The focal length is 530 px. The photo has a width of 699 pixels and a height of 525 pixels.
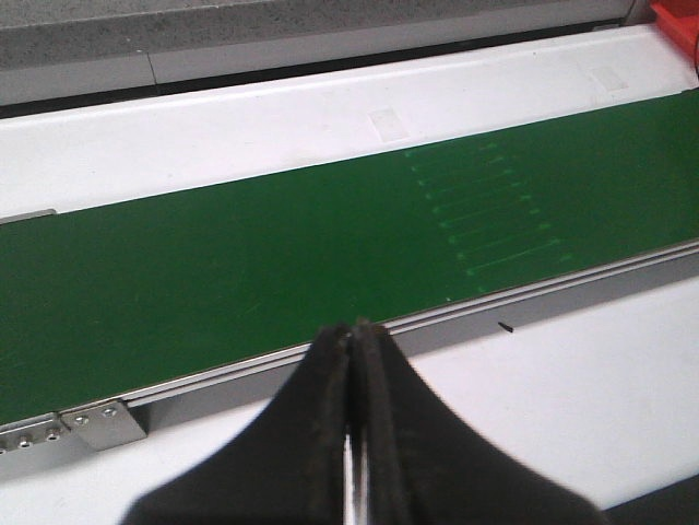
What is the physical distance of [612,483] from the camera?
0.367 meters

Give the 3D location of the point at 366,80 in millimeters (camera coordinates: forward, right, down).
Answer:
(608, 18, -179)

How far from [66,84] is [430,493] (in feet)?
1.929

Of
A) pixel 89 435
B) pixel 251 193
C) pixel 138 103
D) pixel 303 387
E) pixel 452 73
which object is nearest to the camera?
pixel 303 387

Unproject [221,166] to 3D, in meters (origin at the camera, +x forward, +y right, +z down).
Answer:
(0.518, -0.125, -0.069)

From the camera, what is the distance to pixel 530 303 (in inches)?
17.64

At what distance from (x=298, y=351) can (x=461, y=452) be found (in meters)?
0.282

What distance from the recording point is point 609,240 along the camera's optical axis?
1.316 ft

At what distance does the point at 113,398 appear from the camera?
0.315 meters

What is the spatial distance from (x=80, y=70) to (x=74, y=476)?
373 millimetres

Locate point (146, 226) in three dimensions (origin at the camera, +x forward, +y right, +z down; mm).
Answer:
(387, -146, -8)

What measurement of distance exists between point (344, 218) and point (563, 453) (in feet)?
0.742

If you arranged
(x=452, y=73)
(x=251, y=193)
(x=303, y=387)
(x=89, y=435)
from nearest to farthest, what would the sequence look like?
(x=303, y=387) < (x=89, y=435) < (x=251, y=193) < (x=452, y=73)

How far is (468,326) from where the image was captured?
0.433 m

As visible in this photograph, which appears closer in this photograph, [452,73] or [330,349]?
[330,349]

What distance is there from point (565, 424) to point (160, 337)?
0.945ft

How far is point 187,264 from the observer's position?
1.216ft

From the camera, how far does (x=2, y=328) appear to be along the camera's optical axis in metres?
0.335

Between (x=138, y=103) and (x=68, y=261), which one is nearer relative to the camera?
(x=68, y=261)

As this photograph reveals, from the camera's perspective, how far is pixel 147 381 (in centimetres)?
32.1

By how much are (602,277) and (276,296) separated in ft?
0.797

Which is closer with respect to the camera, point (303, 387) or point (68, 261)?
point (303, 387)

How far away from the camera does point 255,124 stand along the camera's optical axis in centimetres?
55.5
